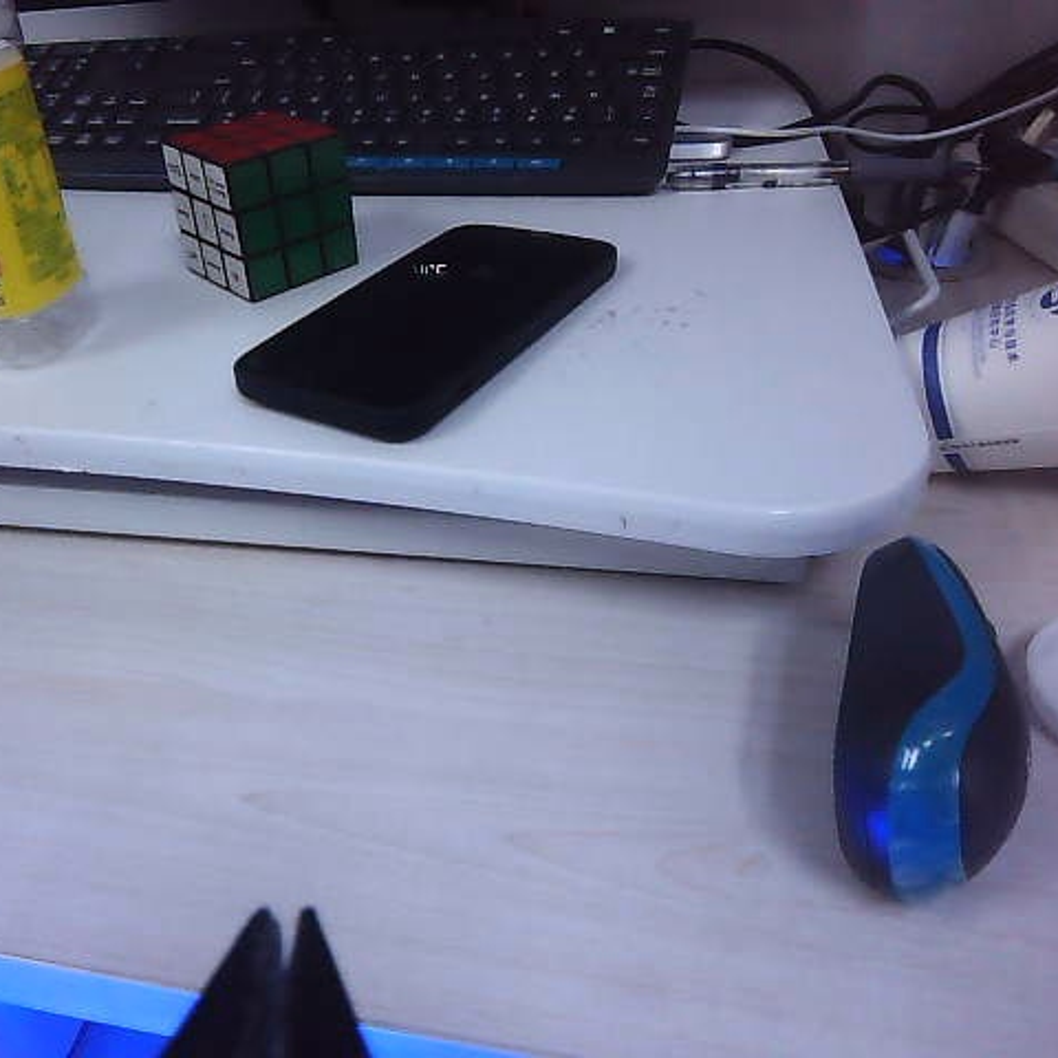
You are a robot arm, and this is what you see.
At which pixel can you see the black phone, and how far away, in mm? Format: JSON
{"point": [428, 325], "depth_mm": 374}
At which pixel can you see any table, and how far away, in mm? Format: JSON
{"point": [331, 750], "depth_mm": 302}
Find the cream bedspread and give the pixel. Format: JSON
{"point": null}
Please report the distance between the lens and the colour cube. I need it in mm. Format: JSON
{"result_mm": 413}
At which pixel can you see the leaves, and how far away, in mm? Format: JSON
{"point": null, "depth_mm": null}
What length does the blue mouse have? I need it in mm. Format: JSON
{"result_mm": 84}
